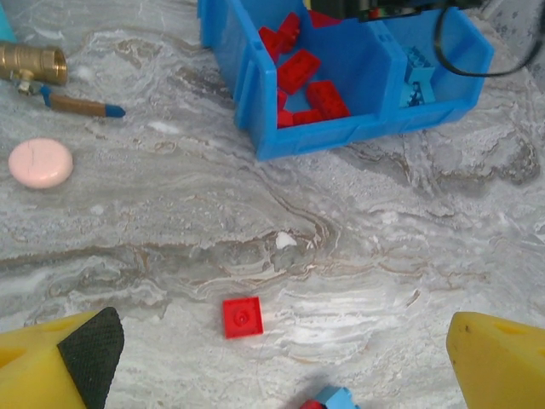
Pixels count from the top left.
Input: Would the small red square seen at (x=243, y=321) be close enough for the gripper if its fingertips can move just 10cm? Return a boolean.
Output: False
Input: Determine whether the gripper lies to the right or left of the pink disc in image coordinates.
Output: right
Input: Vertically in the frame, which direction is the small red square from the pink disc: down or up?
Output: down
